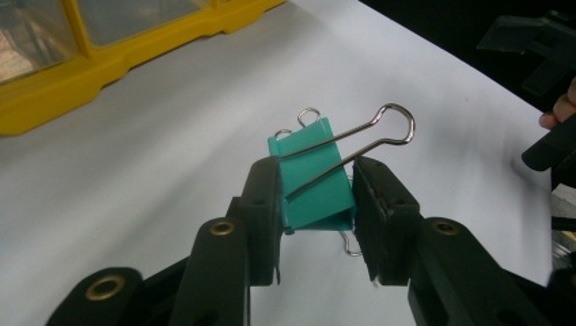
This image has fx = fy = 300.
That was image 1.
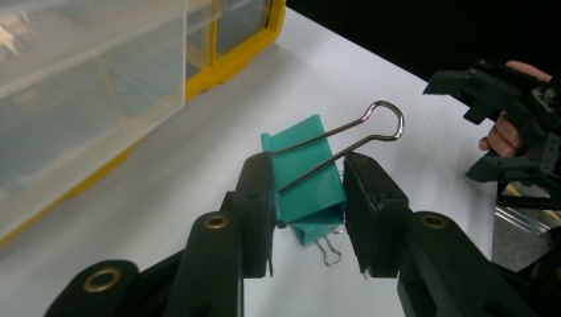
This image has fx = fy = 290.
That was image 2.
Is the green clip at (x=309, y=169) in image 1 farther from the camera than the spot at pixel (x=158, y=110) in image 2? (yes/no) No
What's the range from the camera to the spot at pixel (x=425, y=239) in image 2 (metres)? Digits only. 0.06
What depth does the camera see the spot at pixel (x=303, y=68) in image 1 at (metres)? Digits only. 0.29
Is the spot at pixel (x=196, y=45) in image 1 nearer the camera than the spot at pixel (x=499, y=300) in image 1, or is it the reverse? spot at pixel (x=499, y=300) in image 1
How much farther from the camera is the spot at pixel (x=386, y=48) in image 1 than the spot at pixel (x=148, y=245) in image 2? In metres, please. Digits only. 0.14
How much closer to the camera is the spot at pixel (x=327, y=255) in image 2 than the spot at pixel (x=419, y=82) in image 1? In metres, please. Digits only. 0.08
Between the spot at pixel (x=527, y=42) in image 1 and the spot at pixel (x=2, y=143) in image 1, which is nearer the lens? spot at pixel (x=2, y=143) in image 1
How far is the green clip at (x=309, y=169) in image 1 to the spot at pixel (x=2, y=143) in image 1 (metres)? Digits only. 0.19
